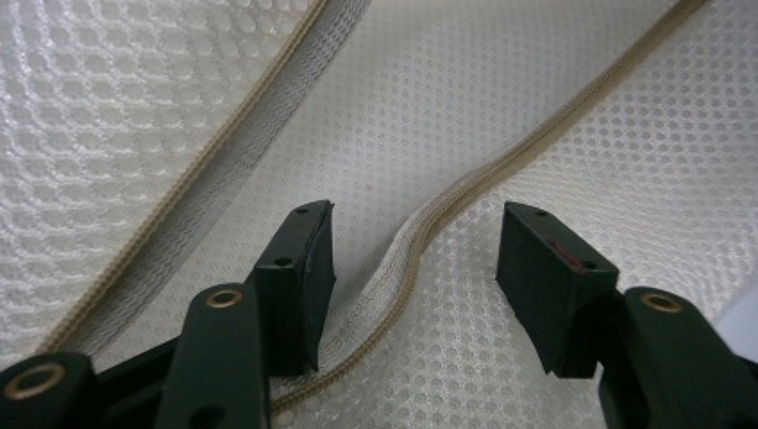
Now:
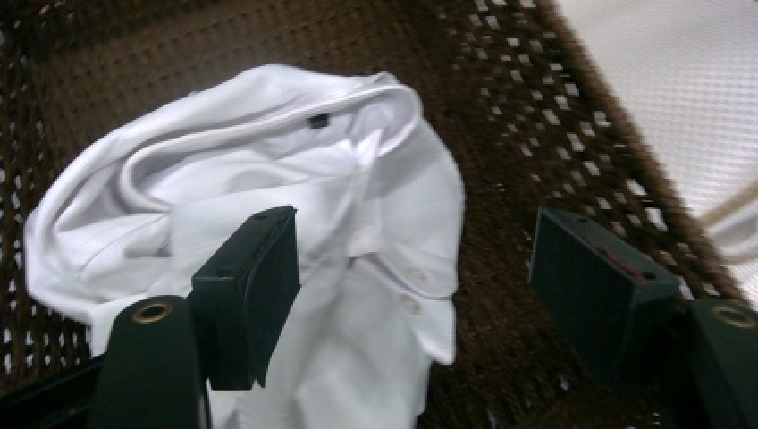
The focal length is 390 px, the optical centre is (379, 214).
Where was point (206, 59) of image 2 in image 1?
out of view
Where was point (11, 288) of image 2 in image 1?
out of view
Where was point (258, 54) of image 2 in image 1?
out of view
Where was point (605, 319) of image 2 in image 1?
on the gripper
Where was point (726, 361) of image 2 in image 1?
on the gripper
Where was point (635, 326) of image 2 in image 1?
on the gripper
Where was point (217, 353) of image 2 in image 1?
on the gripper
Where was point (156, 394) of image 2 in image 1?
on the gripper
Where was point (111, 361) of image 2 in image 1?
on the gripper
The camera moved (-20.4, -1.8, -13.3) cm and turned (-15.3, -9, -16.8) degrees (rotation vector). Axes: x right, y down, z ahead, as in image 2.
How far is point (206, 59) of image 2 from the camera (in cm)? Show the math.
Same point in image 1: out of view, so can't triangulate
Depth by eye ≈ 26.4 cm
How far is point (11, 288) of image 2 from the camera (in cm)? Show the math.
Same point in image 1: out of view, so can't triangulate
Depth by eye ≈ 18.7 cm
